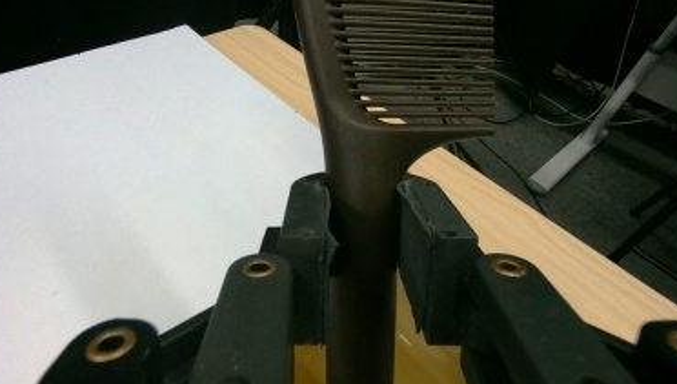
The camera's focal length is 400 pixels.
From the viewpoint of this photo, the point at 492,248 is 31cm away.
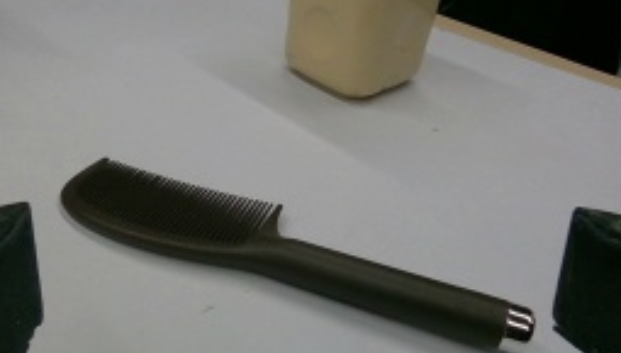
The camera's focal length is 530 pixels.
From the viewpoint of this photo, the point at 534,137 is 36cm away.
